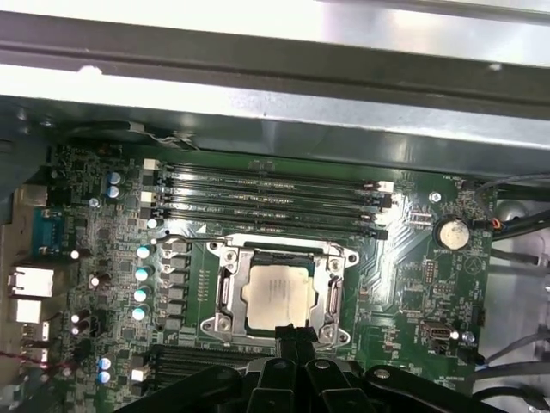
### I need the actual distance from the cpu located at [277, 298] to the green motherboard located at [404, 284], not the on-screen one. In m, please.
0.09

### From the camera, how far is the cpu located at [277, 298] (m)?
0.23

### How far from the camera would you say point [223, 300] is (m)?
0.23

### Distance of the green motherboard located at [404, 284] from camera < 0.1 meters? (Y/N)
N

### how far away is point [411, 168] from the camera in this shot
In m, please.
0.23

